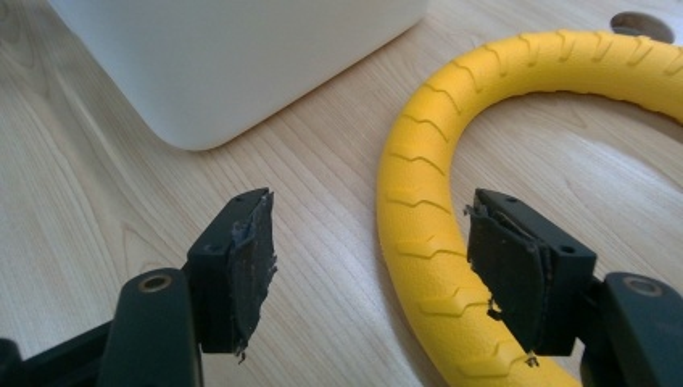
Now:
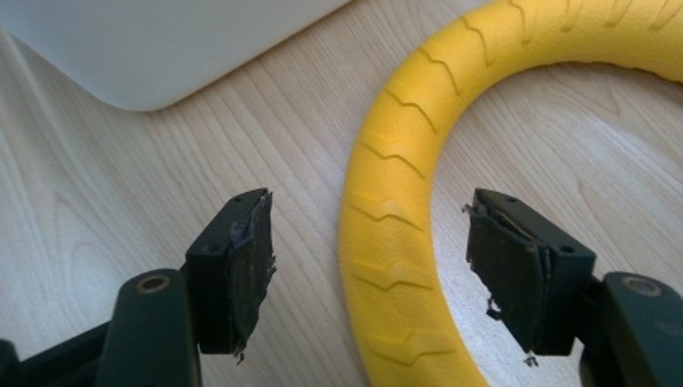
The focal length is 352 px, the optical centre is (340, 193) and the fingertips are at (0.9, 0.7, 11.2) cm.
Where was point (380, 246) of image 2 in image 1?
[418, 226]
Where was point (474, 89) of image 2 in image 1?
[470, 110]
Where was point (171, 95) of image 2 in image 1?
[220, 136]
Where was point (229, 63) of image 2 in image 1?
[268, 109]
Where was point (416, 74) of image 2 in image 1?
[425, 101]
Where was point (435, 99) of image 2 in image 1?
[443, 117]
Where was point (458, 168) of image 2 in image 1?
[466, 177]
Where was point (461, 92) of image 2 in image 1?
[461, 112]
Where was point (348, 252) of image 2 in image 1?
[392, 236]
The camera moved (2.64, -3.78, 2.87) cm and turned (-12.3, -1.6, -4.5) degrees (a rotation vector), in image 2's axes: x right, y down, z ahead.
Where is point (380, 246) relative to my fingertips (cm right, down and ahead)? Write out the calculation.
Same point in image 1: (418, 226)
Lens distortion: small
Corrected for the turn = (418, 226) rotated by (12.3, 1.6, 4.5) degrees = (429, 157)
Disparity in y = 157 - 246 = -89 px
Pixels from centre = 157 - 193 = -36 px
Depth = (focal length * move down - pixels from centre * move ahead) / disparity = (352 * (-3.78) - (-36) * 2.87) / (-89) = (-1330.56 - (-103.32)) / (-89) = -1227.24 / (-89) = 13.8 cm
Right of the camera = (x - centre x) * depth / focal length = (380 - 340) * 13.8 / 352 = 1.6 cm
Down from the camera = (y - centre y) * depth / focal length = (246 - 193) * 13.8 / 352 = 2.1 cm
From the fingertips = (right, down, depth) - fingertips = (1.6, 2.1, 13.8) - (0.9, 0.7, 11.2) = (0.7, 1.4, 2.6) cm
Between the fingers? no
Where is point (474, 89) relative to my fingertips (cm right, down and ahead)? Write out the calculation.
Same point in image 1: (470, 110)
Lens distortion: small
Corrected for the turn = (470, 110) rotated by (12.3, 1.6, 4.5) degrees = (502, 35)
Disparity in y = 35 - 89 = -54 px
Pixels from centre = 35 - 193 = -158 px
Depth = (focal length * move down - pixels from centre * move ahead) / disparity = (352 * (-3.78) - (-158) * 2.87) / (-54) = (-1330.56 - (-453.46)) / (-54) = -877.1 / (-54) = 16.2 cm
Right of the camera = (x - centre x) * depth / focal length = (474 - 340) * 16.2 / 352 = 6.2 cm
Down from the camera = (y - centre y) * depth / focal length = (89 - 193) * 16.2 / 352 = -4.8 cm
From the fingertips = (right, down, depth) - fingertips = (6.2, -4.8, 16.2) - (0.9, 0.7, 11.2) = (5.3, -5.5, 5.0) cm
Between the fingers? no
